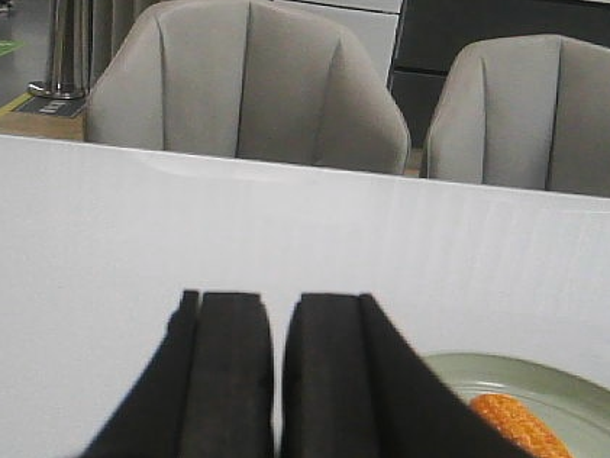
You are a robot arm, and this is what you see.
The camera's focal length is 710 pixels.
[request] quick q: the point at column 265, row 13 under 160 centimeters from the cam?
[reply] Yes.
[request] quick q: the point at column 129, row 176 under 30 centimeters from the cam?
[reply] No.
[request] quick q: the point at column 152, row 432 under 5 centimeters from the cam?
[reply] No.
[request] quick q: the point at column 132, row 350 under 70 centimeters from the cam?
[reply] Yes.
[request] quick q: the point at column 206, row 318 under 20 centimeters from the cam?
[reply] Yes.
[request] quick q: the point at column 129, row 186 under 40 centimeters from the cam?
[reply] No.
